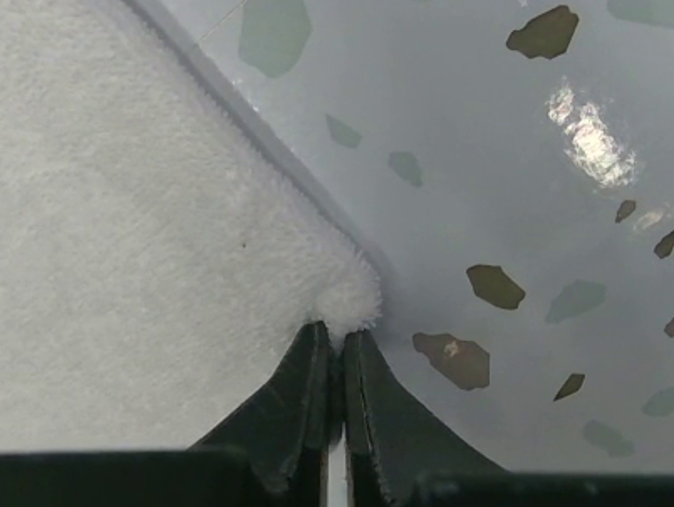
What is the distance between the camera and pixel (480,376)? I need it in m. Tell me briefly.

Looks like 0.15 m.

In this image, which is closer: pixel (84,428) or pixel (648,57)? Answer in a sentence.

Pretty sure it's pixel (648,57).

Please report the distance between the lens and pixel (396,133). I need it in m. Answer in a sentence.

I'd estimate 0.13 m.

Where along the depth axis is pixel (280,397), counting from the camera? I need it in m. Tell me briefly.

0.10 m or so.

How far is it from pixel (552,84) over to pixel (84,428)? I need it in m. Answer in a sentence.

I get 0.14 m.

